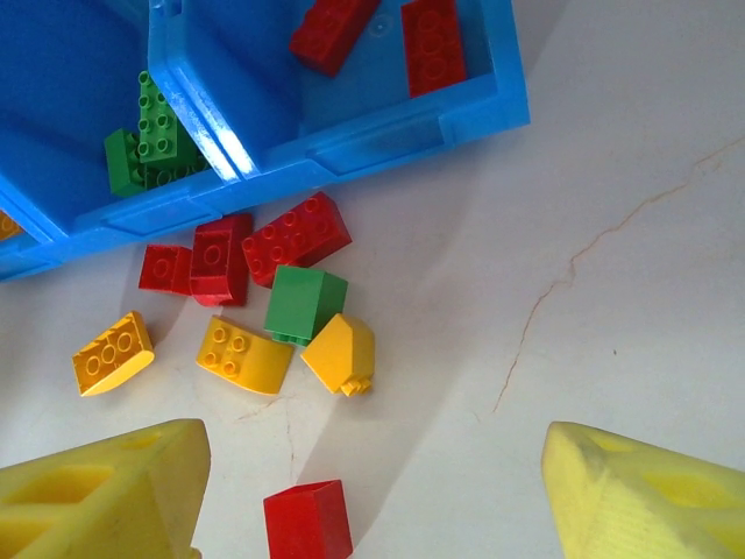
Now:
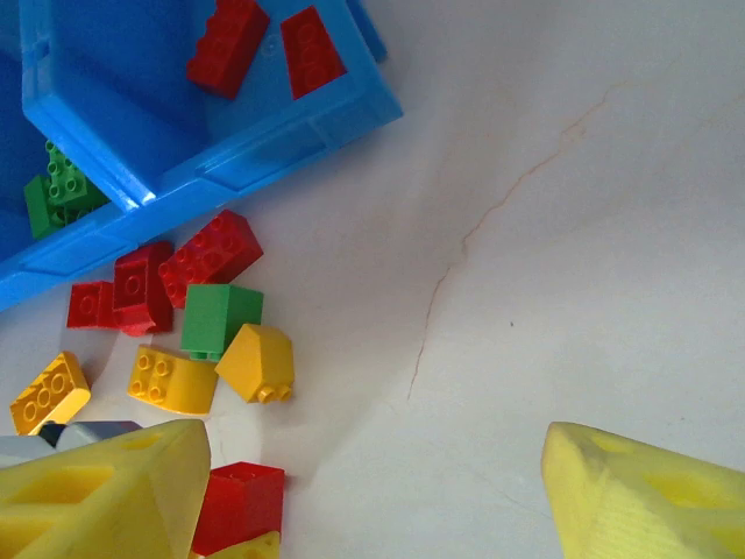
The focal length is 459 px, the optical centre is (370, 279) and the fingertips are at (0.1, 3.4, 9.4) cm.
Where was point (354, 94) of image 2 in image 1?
[494, 98]
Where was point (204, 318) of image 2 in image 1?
[292, 301]
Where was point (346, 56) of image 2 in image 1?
[494, 57]
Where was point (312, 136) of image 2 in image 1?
[432, 132]
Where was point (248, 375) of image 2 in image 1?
[336, 365]
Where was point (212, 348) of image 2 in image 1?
[299, 333]
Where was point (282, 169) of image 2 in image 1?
[391, 160]
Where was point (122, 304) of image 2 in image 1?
[201, 273]
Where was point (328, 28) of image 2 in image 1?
[466, 22]
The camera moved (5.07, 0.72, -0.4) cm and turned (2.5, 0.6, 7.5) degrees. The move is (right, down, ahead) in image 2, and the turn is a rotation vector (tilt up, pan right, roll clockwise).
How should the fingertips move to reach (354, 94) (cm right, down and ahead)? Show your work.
In image 1: (494, 98)
Lens distortion: small
Corrected for the turn = (494, 98) rotated by (-2.5, -0.6, -7.5) degrees = (464, 107)
Disparity in x = 464 - 354 = 110 px
Pixels from centre = 464 - 370 = 94 px
Depth = (focal length * move right - pixels from centre * move ahead) / disparity = (459 * 5.07 - 94 * (-0.4)) / 110 = (2327.13 - (-37.6)) / 110 = 2364.73 / 110 = 21.5 cm
Right of the camera = (x - centre x) * depth / focal length = (354 - 370) * 21.5 / 459 = -0.7 cm
Down from the camera = (y - centre y) * depth / focal length = (94 - 279) * 21.5 / 459 = -8.7 cm
From the fingertips = (right, down, depth) - fingertips = (-0.7, -8.7, 21.5) - (0.1, 3.4, 9.4) = (-0.8, -12.1, 12.1) cm
Between the fingers? no
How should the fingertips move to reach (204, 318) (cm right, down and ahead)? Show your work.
In image 1: (292, 301)
Lens distortion: small
Corrected for the turn = (292, 301) rotated by (-2.5, -0.6, -7.5) degrees = (292, 332)
Disparity in x = 292 - 204 = 88 px
Pixels from centre = 292 - 370 = -78 px
Depth = (focal length * move right - pixels from centre * move ahead) / disparity = (459 * 5.07 - (-78) * (-0.4)) / 88 = (2327.13 - 31.2) / 88 = 2295.93 / 88 = 26.1 cm
Right of the camera = (x - centre x) * depth / focal length = (204 - 370) * 26.1 / 459 = -9.4 cm
Down from the camera = (y - centre y) * depth / focal length = (318 - 279) * 26.1 / 459 = 2.2 cm
From the fingertips = (right, down, depth) - fingertips = (-9.4, 2.2, 26.1) - (0.1, 3.4, 9.4) = (-9.5, -1.2, 16.7) cm
Between the fingers? no
